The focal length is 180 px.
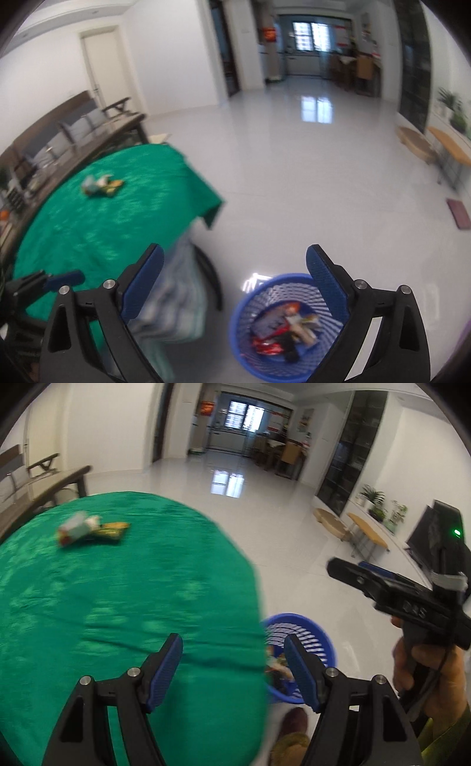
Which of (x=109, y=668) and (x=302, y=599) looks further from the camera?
(x=302, y=599)

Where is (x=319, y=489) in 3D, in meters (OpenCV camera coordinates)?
(1.380, -1.520, 2.306)

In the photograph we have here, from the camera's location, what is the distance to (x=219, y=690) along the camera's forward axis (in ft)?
0.423

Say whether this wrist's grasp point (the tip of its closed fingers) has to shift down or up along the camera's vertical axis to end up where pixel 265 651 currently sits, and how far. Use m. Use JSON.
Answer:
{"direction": "down", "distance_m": 0.023}

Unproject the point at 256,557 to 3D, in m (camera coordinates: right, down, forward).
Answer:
(0.144, -0.173, 1.051)

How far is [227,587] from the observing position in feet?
0.682

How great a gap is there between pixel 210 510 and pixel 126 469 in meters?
1.640

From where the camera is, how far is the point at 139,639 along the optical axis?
14.2 cm

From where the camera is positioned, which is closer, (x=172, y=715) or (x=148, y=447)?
(x=172, y=715)

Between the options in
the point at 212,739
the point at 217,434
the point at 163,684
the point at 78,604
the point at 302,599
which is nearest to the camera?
the point at 163,684

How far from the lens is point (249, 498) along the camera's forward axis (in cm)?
172.8

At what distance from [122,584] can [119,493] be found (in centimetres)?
33.3

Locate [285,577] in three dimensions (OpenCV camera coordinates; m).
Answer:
(0.306, -0.051, 0.991)

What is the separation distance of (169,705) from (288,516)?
1.841 m

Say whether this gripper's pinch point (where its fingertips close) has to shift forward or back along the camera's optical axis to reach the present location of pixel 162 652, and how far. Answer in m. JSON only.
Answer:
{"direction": "back", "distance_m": 0.043}

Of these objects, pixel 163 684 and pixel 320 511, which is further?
pixel 320 511

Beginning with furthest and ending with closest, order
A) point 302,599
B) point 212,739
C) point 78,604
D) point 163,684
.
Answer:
point 302,599 > point 78,604 > point 212,739 > point 163,684

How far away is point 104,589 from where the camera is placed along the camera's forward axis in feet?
0.554

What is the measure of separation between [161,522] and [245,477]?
2624mm

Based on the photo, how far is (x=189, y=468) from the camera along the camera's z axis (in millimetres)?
2228

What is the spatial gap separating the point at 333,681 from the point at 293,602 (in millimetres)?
857

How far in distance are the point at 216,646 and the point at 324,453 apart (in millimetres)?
4298

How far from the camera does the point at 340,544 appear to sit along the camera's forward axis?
1529 millimetres

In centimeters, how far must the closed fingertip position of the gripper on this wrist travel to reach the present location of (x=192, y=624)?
4.8

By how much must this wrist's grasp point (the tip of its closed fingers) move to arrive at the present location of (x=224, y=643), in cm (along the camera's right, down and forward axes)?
(-0.6, 1.5, 2.3)

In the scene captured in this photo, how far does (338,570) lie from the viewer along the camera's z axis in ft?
0.466

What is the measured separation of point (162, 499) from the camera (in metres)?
0.348
